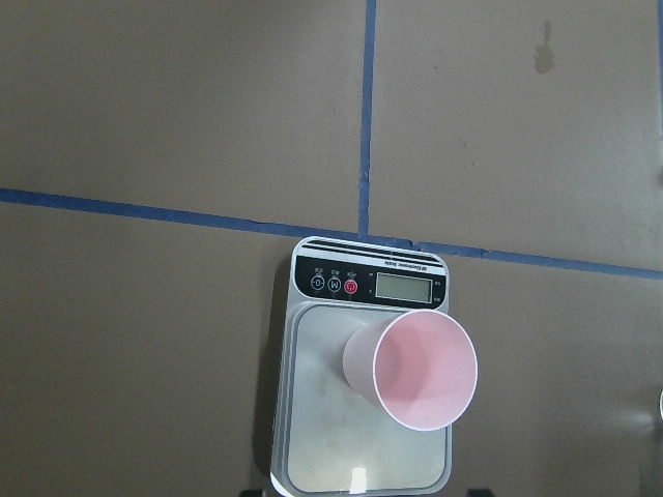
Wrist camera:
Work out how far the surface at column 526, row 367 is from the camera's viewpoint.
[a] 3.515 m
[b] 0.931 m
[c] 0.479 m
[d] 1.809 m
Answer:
c
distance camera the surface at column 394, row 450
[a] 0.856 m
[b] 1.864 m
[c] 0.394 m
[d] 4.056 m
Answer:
c
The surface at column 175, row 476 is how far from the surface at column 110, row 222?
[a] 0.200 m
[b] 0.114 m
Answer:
a
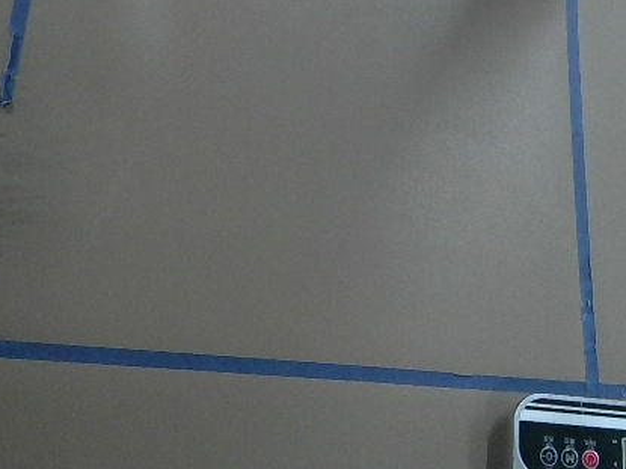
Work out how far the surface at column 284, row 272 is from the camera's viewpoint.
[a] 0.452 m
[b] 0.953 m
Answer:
a
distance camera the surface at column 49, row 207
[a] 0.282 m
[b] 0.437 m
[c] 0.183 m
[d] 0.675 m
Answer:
b
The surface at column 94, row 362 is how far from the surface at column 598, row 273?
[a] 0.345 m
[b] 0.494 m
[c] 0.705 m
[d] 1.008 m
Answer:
a
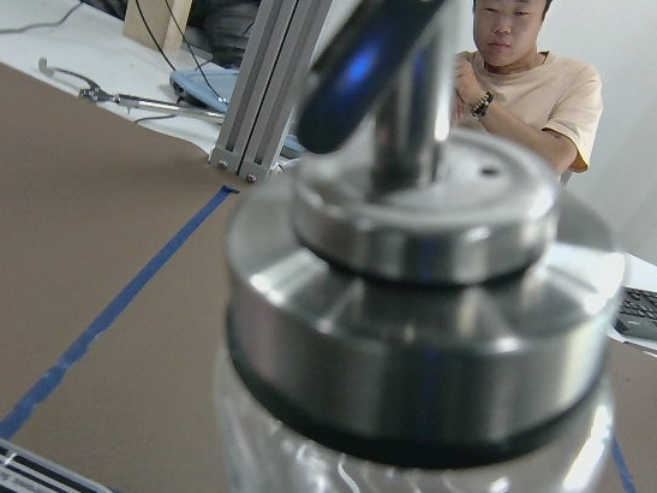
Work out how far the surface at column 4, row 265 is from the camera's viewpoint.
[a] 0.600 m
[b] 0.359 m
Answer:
b
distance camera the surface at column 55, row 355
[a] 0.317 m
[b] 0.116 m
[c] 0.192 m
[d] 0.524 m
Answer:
a
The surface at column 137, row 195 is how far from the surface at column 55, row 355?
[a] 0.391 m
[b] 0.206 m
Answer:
b
